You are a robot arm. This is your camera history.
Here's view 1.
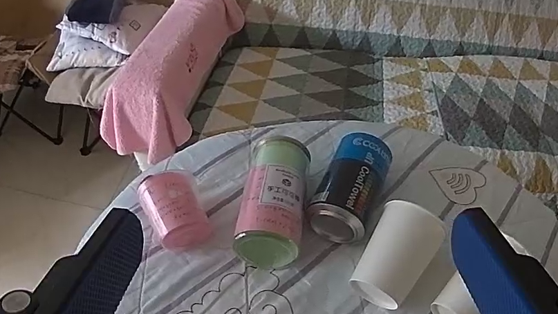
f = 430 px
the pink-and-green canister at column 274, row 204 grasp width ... 6.2cm
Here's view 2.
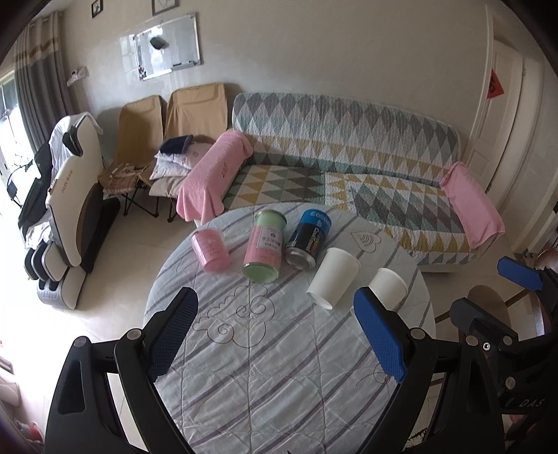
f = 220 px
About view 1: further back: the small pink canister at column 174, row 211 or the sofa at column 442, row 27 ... The sofa
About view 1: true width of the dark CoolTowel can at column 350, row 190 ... 5.9cm
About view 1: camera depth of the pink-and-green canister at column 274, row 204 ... 40.6cm
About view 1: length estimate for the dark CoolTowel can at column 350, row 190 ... 12.6cm
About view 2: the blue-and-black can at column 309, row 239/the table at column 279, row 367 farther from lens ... The blue-and-black can
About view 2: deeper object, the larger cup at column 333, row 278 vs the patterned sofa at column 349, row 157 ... The patterned sofa
